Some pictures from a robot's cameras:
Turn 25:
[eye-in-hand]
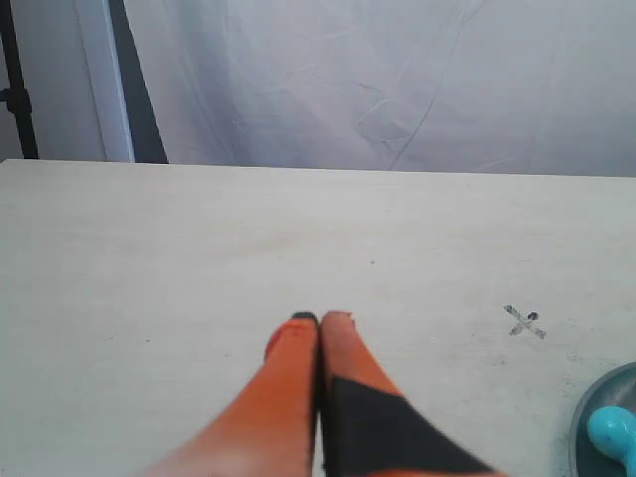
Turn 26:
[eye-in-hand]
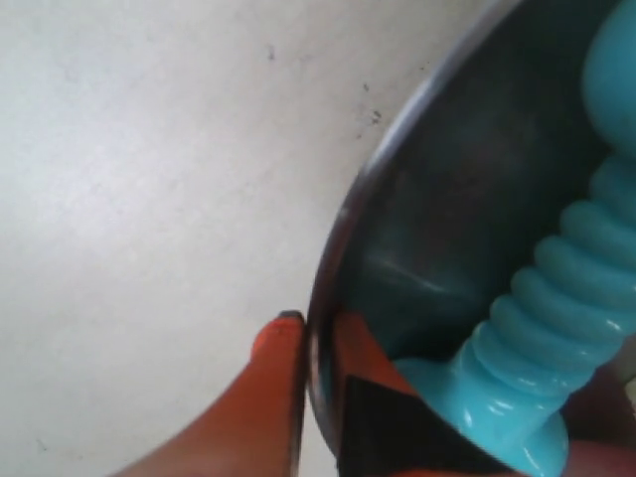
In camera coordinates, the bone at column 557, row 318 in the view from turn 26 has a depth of 3.7 inches.
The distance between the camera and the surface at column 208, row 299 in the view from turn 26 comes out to 6.7 inches.
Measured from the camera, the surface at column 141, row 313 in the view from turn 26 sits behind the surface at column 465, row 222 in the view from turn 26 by 2.3 inches.
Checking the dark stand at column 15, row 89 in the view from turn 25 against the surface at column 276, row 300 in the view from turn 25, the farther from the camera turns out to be the dark stand at column 15, row 89 in the view from turn 25.
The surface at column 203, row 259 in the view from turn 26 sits 6.4 inches from the camera.
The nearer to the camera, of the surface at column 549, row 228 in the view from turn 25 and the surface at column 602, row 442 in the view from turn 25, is the surface at column 602, row 442 in the view from turn 25.
